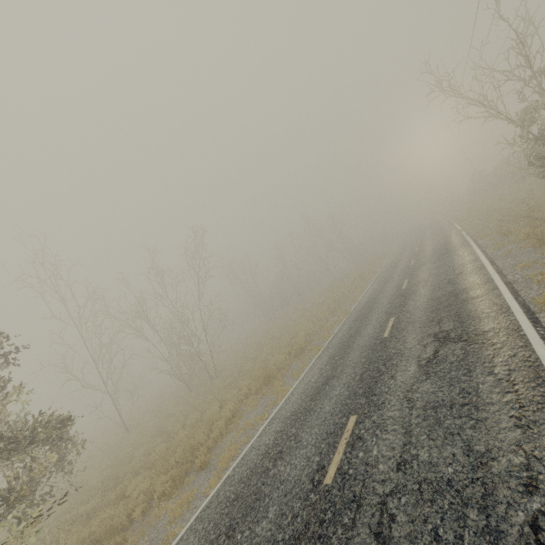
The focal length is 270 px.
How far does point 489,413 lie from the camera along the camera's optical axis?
4352 millimetres

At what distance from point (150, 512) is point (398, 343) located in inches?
352

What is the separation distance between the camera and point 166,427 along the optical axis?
53.7 ft

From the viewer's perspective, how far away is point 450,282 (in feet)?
36.9

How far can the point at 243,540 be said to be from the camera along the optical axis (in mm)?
4684

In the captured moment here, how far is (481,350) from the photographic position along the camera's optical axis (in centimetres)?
597

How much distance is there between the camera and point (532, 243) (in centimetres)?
1055

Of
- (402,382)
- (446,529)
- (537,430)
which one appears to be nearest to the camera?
(446,529)

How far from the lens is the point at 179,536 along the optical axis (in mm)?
5926

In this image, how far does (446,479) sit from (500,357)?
3018mm

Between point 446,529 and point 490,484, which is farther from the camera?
point 490,484

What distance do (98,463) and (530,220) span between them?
27.5 metres

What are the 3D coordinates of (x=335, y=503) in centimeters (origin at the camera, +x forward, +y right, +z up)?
(430, 100, -365)

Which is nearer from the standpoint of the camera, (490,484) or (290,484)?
(490,484)

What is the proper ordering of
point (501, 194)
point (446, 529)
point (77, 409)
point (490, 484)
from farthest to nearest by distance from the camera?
point (77, 409) > point (501, 194) > point (490, 484) > point (446, 529)

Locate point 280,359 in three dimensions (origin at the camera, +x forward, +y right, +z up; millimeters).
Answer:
(14492, 430, -4642)

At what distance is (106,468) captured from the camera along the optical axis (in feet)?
46.7

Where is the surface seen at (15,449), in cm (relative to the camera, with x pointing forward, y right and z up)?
(661, -623, -429)

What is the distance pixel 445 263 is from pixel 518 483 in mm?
13285

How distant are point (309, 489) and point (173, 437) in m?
10.7

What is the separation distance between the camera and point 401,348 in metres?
8.05

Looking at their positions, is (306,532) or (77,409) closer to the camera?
(306,532)
